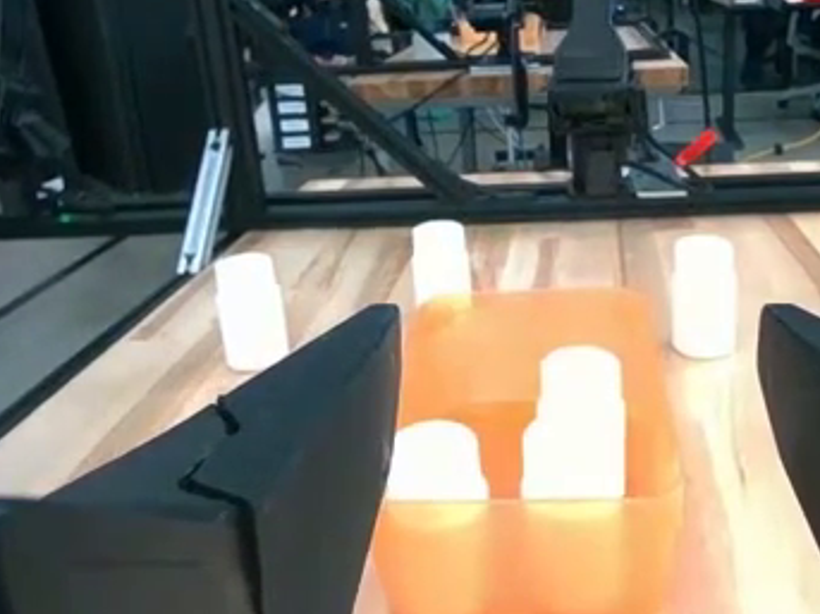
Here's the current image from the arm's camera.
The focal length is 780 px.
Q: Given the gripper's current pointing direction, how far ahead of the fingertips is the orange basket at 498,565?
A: approx. 5.0 inches
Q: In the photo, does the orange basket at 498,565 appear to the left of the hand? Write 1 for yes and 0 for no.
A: 1
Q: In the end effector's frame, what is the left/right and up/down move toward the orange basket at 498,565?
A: 0.8 inches to the left / 6.5 inches down
